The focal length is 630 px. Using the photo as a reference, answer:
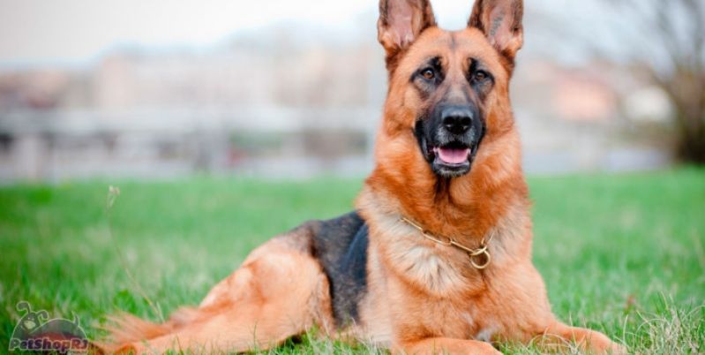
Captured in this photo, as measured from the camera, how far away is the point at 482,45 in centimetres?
384

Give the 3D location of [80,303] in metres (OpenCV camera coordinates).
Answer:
(-2.10, 0.97, 4.91)

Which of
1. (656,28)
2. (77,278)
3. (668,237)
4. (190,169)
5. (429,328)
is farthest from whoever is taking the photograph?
(190,169)

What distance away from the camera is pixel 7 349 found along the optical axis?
3.87 m

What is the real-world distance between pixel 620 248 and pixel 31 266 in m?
6.11

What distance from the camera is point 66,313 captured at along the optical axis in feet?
15.0

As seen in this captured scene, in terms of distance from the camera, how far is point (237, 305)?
383 cm

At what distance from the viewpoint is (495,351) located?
305 cm

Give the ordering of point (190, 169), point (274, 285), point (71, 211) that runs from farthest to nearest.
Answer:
point (190, 169) > point (71, 211) > point (274, 285)

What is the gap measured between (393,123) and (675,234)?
5.16 metres

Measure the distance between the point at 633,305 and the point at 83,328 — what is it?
3.65m

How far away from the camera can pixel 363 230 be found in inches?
160

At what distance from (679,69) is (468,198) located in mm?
18777

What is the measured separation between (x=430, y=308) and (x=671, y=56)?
63.7 feet

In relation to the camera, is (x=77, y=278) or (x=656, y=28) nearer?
(x=77, y=278)

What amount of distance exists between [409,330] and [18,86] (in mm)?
25373

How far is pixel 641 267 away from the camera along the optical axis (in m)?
5.96

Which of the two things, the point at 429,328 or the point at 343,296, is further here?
the point at 343,296

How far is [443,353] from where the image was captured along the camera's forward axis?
303cm

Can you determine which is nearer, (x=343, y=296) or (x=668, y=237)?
(x=343, y=296)

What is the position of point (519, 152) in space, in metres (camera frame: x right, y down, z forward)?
(0.97, -0.15, 3.70)

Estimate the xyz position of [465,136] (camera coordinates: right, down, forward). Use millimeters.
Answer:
(610, -222, 3424)

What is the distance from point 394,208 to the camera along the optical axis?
368cm
